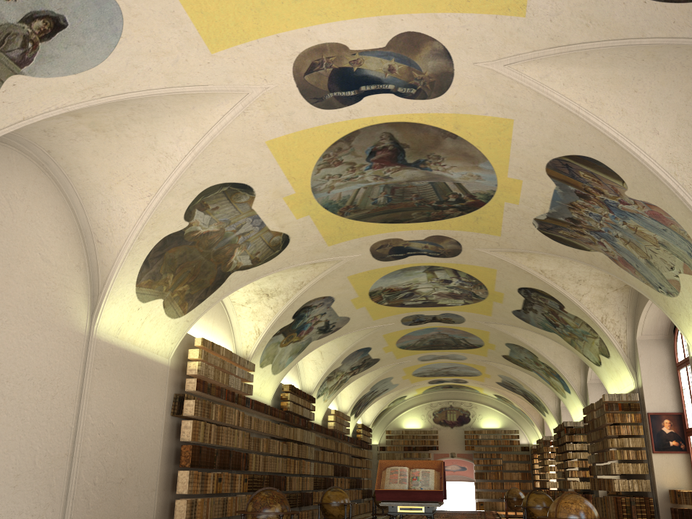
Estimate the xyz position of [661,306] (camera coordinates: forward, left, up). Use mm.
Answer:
(13162, -6481, -973)

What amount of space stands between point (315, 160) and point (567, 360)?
16.1m

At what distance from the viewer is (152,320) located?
13.5m

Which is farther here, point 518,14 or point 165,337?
point 165,337

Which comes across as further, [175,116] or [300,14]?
[175,116]

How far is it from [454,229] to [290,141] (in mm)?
5717

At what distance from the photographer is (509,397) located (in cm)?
3897

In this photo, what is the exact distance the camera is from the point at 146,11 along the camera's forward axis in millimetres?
7977

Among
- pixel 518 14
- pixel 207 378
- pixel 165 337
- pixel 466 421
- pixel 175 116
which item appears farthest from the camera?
pixel 466 421

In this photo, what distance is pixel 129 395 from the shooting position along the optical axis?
12.8 meters

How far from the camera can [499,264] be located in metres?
17.3

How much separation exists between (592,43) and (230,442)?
41.9 feet

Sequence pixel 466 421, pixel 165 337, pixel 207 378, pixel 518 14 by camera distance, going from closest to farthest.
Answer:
pixel 518 14, pixel 165 337, pixel 207 378, pixel 466 421

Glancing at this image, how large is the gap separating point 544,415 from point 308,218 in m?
24.6

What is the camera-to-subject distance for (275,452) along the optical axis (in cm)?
2035

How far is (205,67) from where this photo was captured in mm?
9176

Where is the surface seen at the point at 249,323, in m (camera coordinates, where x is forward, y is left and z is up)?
(18.87, 2.84, -1.89)

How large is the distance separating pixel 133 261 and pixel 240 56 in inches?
188

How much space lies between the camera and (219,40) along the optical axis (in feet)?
28.8

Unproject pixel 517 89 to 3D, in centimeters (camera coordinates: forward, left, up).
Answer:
(972, -258, 255)

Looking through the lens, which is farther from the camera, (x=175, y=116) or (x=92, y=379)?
(x=92, y=379)

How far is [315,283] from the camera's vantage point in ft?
59.6

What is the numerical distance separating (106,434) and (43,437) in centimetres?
173
